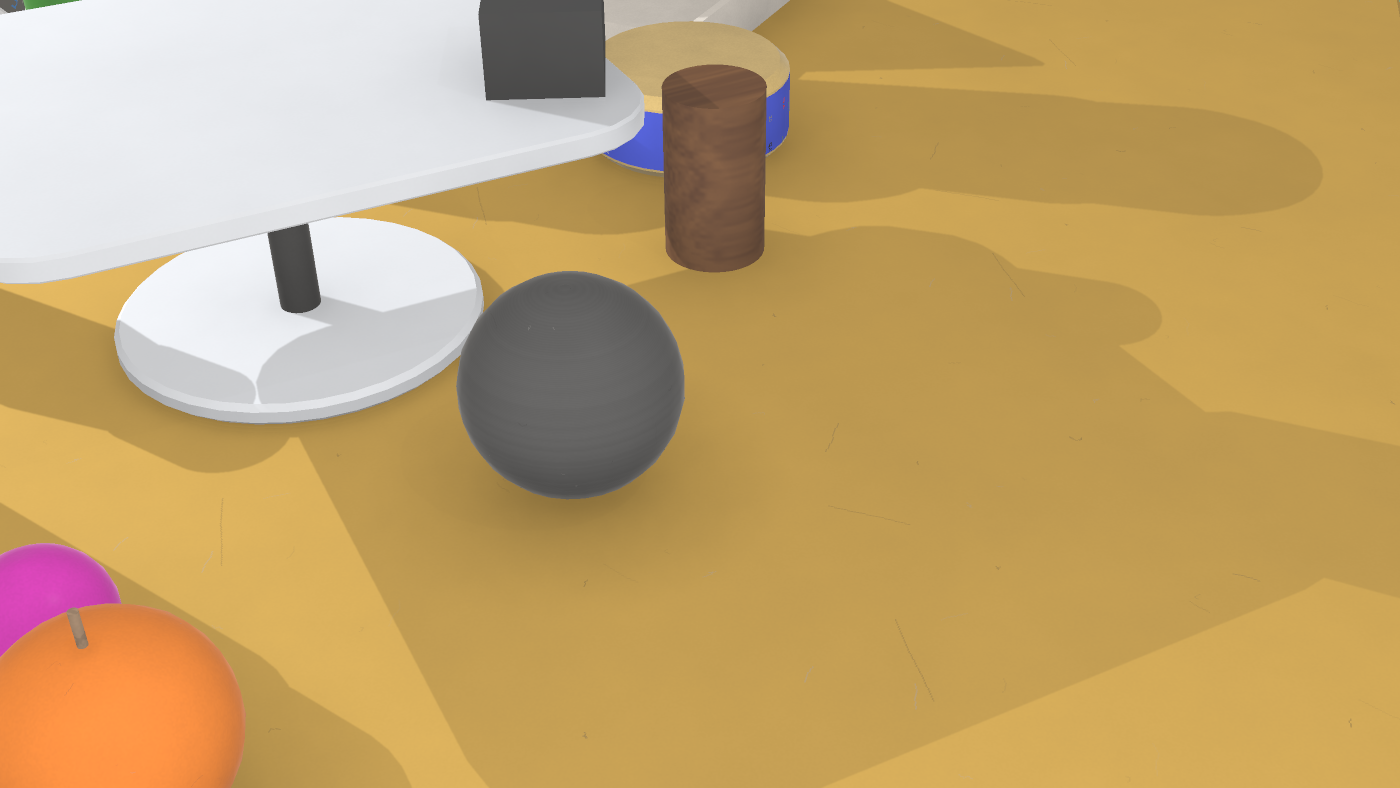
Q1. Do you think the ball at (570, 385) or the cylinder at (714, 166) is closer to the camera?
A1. The ball.

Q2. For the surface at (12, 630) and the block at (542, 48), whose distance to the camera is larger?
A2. The block at (542, 48).

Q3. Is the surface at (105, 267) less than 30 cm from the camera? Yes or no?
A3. No.

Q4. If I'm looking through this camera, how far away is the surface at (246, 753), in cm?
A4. About 41.6 cm.

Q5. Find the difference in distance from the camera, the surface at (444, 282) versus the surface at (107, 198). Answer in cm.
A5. About 12.8 cm.

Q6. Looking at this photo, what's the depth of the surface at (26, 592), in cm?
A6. About 41.0 cm.

